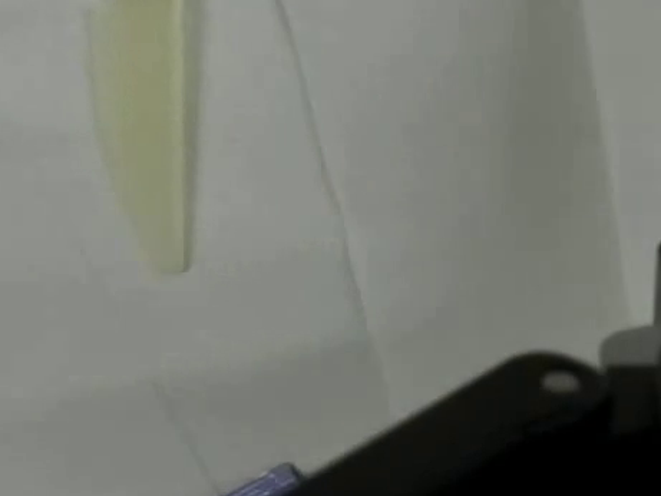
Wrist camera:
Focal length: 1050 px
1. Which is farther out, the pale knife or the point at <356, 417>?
the point at <356, 417>
